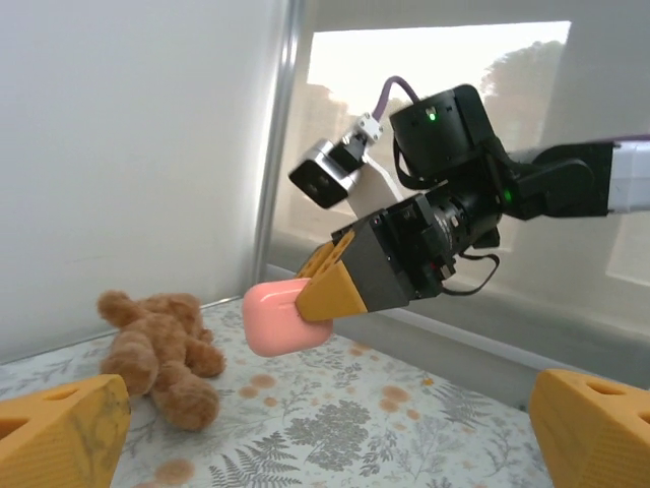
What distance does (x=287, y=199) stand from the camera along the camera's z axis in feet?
3.38

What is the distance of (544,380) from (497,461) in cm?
55.5

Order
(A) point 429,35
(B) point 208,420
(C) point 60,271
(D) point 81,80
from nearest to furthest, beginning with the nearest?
1. (B) point 208,420
2. (D) point 81,80
3. (C) point 60,271
4. (A) point 429,35

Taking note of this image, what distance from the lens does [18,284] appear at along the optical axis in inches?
24.40

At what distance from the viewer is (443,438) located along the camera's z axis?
1.866 ft

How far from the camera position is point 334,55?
3.012 ft

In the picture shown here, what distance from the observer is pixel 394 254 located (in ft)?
0.88

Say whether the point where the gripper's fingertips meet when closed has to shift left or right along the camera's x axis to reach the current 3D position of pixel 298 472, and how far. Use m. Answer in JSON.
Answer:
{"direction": "left", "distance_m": 0.028}

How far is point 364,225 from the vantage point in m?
0.25

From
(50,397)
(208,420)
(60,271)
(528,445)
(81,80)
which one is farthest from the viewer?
(60,271)

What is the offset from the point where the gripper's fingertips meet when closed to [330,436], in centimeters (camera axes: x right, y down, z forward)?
(1.1, 22.4, 44.2)

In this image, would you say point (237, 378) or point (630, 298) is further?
point (630, 298)

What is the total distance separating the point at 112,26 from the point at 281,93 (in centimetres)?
39.3

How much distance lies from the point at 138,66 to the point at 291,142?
393 millimetres

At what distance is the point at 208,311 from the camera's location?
872 millimetres

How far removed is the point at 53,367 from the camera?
583 millimetres

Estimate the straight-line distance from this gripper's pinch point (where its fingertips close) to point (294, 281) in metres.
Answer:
0.16

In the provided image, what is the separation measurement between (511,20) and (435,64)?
0.494ft

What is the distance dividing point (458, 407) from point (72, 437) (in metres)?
0.69

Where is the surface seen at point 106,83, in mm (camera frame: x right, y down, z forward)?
(-355, -265, 655)

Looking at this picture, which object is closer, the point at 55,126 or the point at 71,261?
the point at 55,126

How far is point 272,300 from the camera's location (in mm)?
238

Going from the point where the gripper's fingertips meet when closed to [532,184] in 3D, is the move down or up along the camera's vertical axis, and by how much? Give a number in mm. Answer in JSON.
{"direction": "up", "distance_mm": 80}

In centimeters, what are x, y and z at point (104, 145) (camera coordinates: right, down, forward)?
(-37.0, -16.8, 67.7)

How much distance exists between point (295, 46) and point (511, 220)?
0.63 m

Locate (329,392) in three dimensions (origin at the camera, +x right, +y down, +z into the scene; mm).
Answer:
(14, 237, 637)

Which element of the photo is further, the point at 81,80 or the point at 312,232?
the point at 312,232
